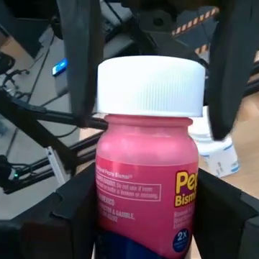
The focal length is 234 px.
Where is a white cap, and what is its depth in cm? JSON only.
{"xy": [152, 86], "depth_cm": 7.2}
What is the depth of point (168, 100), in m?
0.073
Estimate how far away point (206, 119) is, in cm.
24.7
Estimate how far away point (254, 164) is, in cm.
27.6
